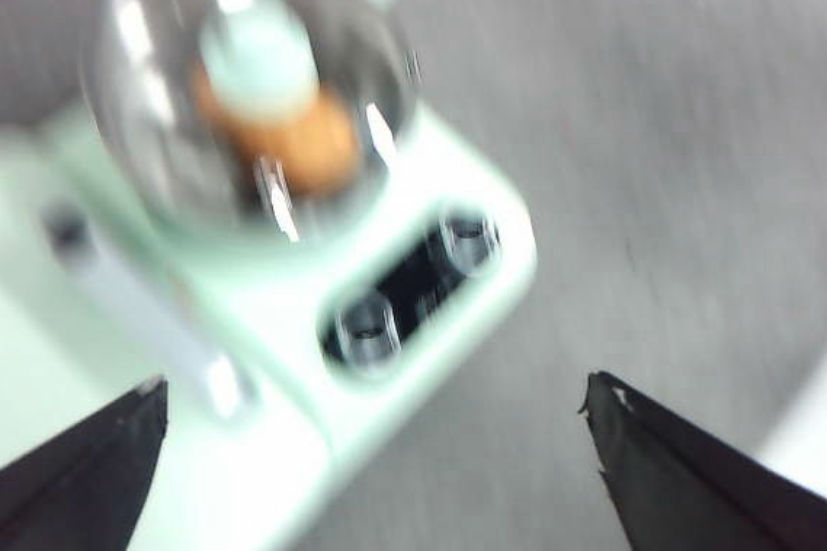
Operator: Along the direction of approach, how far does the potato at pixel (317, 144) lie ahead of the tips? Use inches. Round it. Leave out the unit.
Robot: 8
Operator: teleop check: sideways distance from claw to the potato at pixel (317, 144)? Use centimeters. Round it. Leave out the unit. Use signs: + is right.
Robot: -3
